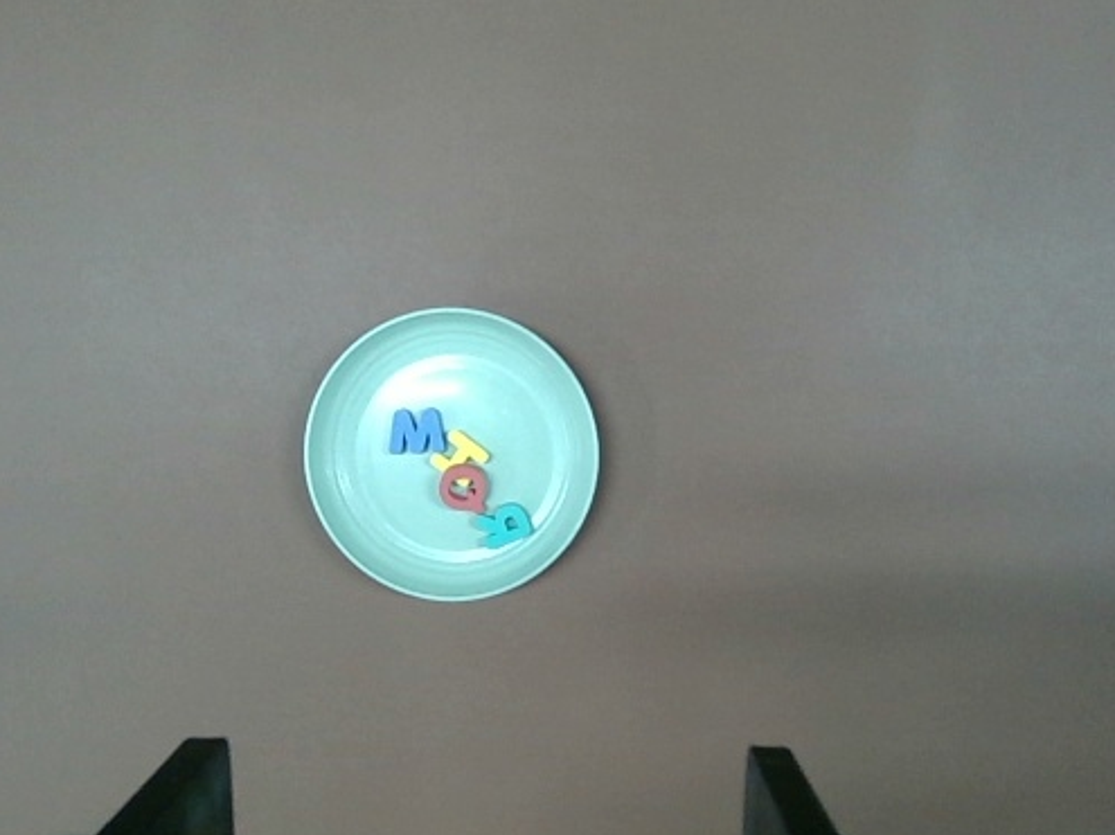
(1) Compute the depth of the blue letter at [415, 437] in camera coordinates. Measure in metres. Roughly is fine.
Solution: About 0.60 metres.
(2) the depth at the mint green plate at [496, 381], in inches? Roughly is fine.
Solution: Roughly 24 inches from the viewpoint.
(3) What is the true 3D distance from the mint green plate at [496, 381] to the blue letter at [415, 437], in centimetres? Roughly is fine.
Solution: Just about 7 centimetres.
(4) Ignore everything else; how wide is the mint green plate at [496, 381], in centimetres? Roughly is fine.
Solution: It's about 20 centimetres across.
